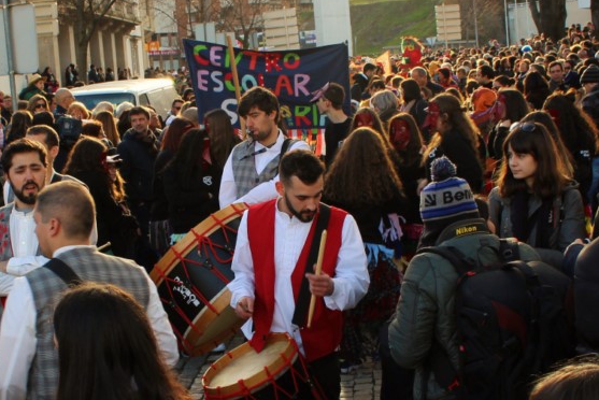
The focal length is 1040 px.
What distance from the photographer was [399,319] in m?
4.12

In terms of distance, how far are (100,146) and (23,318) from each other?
4.55 m

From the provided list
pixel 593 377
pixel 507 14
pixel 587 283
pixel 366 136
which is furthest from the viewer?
pixel 507 14

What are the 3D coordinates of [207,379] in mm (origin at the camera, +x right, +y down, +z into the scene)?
(-444, 857, 4918)

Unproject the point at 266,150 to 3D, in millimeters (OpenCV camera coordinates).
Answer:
(-235, -346, 7196)

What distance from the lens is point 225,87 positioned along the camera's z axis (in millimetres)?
10154

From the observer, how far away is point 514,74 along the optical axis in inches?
760

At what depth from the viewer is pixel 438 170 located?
15.3 ft

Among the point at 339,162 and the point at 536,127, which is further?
the point at 339,162

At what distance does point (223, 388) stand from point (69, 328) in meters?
1.90

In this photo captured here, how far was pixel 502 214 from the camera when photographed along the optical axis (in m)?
6.23

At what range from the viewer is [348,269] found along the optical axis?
5.21 meters

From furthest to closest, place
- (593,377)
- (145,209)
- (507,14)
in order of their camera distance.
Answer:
(507,14) > (145,209) > (593,377)

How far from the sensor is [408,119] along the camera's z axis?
8.55 metres

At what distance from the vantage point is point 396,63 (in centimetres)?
2604

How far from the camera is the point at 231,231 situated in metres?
5.88

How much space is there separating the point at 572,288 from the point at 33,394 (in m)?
2.16

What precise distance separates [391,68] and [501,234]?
55.5 feet

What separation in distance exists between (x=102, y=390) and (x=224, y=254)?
3020mm

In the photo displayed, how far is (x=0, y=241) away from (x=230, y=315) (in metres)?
1.32

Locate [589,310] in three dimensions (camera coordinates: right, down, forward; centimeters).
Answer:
(103, 39, 376)

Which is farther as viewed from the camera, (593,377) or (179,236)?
(179,236)

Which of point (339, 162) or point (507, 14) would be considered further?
point (507, 14)
